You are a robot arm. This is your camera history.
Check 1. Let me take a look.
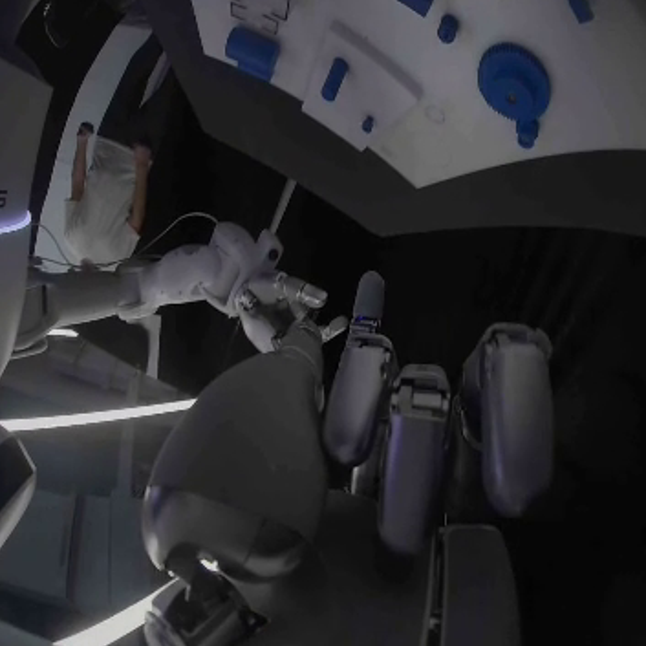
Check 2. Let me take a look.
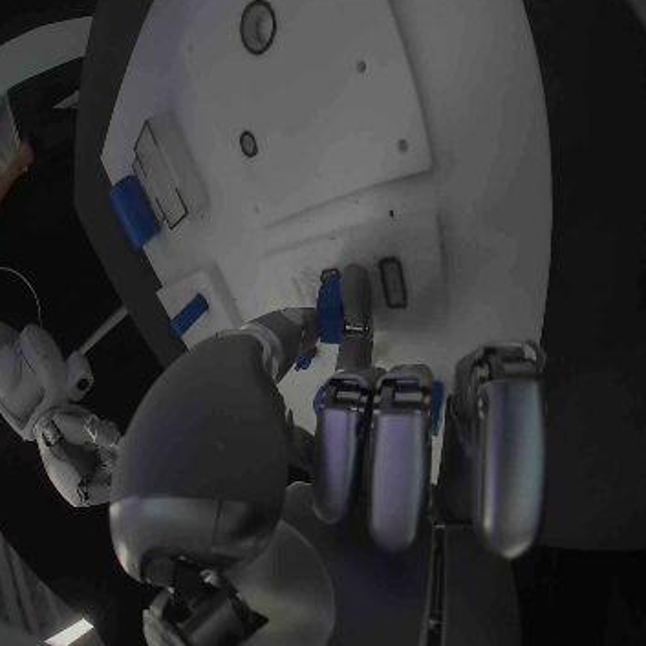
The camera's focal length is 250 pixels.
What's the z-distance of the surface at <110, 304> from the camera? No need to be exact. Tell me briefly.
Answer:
Depth: 861 mm.
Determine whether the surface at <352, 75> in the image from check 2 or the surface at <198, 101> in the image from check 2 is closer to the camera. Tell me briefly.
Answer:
The surface at <352, 75> in the image from check 2 is nearer.
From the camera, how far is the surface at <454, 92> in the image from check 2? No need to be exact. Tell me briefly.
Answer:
Depth: 76 mm.
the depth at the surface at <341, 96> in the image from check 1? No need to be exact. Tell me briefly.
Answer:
Roughly 248 mm.
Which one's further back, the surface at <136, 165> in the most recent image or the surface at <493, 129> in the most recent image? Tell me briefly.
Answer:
The surface at <136, 165> in the most recent image is further.
